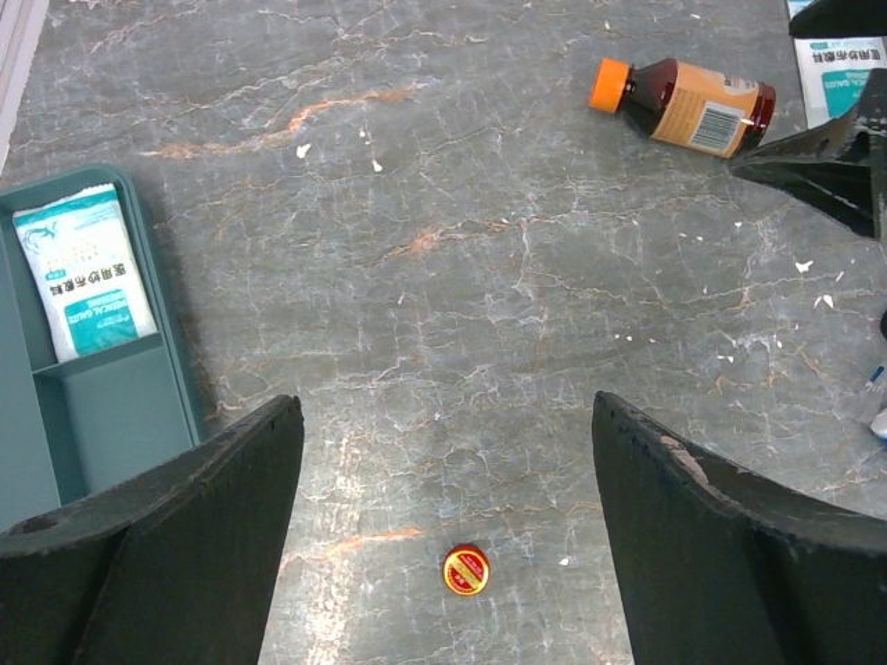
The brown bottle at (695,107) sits 13 inches from the camera.
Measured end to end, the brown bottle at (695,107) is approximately 4 inches.
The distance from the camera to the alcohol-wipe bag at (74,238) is 14 inches.
